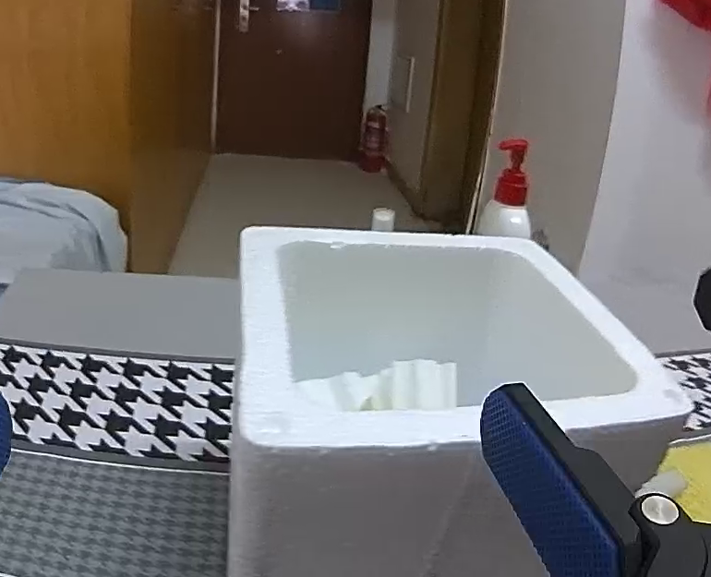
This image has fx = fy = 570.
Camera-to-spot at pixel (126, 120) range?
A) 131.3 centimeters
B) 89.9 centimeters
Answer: A
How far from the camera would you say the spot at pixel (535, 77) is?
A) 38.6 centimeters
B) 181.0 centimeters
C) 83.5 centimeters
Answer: B
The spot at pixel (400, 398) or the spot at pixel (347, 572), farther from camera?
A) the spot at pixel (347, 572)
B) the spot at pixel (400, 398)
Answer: B
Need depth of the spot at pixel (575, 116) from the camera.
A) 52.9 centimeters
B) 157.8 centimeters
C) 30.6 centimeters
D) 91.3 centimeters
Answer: B
